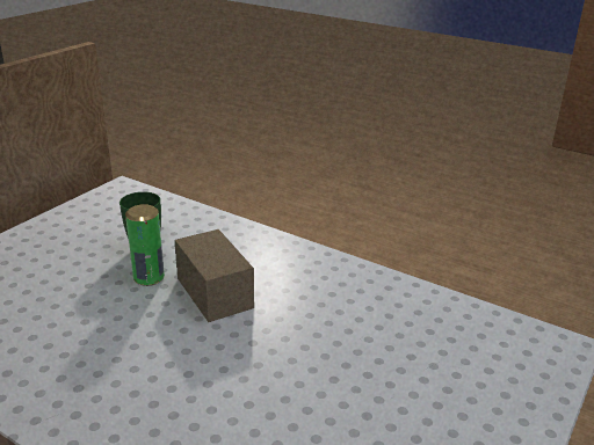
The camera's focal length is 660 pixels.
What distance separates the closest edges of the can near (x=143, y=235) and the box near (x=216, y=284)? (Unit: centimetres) 2.3
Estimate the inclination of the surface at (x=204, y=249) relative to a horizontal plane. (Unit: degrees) 0
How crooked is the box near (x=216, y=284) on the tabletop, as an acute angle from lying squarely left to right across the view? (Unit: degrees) 61
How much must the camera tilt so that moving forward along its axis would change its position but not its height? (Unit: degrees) 29
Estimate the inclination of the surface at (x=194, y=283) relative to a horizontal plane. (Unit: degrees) 90
